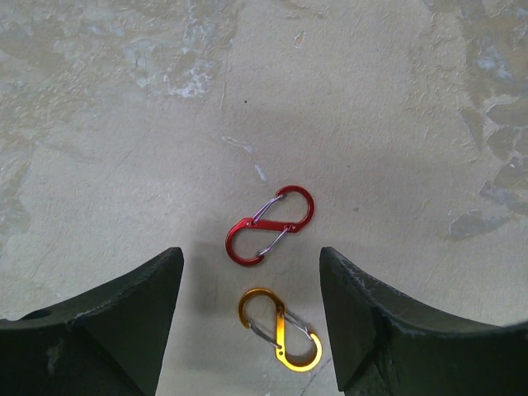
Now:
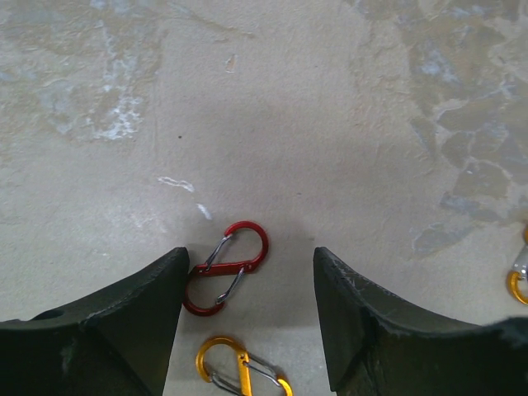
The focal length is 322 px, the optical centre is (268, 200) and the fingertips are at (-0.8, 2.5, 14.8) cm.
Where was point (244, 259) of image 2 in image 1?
[289, 220]
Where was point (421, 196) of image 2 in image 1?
[463, 183]
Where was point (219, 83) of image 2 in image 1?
[287, 56]
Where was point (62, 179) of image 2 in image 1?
[136, 128]
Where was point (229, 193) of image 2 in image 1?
[285, 158]
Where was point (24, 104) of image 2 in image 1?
[111, 57]
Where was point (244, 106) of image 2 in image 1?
[307, 80]
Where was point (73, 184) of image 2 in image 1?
[145, 133]
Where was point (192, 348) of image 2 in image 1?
[234, 295]
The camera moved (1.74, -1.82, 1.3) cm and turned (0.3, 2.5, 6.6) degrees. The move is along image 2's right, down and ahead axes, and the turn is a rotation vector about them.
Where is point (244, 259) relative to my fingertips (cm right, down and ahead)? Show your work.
Match in image 1: (289, 220)
Lens distortion: small
With the camera's turn undone = (289, 220) rotated by (-0.3, -2.5, -6.6) degrees = (277, 220)
Shift in y = 220 - 259 = -39 px
Pixels from centre = 220 - 200 = 20 px
Depth = (focal length × move down - pixels from centre × move ahead) / shift = (322 × (-1.82) - 20 × 1.3) / (-39) = (-586.04 - 26) / (-39) = -612.04 / (-39) = 15.7 cm
Right of the camera = (x - centre x) × depth / focal length = (244 - 268) × 15.7 / 322 = -1.2 cm
Down from the camera = (y - centre y) × depth / focal length = (259 - 200) × 15.7 / 322 = 2.9 cm
Offset = (right, down, depth) - fingertips = (-1.2, 2.9, 15.7) - (-0.8, 2.5, 14.8) = (-0.4, 0.4, 0.9) cm
Would the fingertips close on that exact spot? yes
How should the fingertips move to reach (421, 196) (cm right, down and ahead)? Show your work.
Match in image 1: (463, 183)
Lens distortion: small
With the camera's turn undone = (463, 183) rotated by (-0.3, -2.5, -6.6) degrees = (441, 164)
Shift in y = 164 - 196 = -32 px
Pixels from centre = 164 - 200 = -36 px
Depth = (focal length × move down - pixels from centre × move ahead) / shift = (322 × (-1.82) - (-36) × 1.3) / (-32) = (-586.04 - (-46.8)) / (-32) = -539.24 / (-32) = 16.9 cm
Right of the camera = (x - centre x) × depth / focal length = (421 - 268) × 16.9 / 322 = 8.0 cm
Down from the camera = (y - centre y) × depth / focal length = (196 - 200) × 16.9 / 322 = -0.2 cm
Offset = (right, down, depth) - fingertips = (8.0, -0.2, 16.9) - (-0.8, 2.5, 14.8) = (8.8, -2.7, 2.1) cm
Would the fingertips close on that exact spot? no
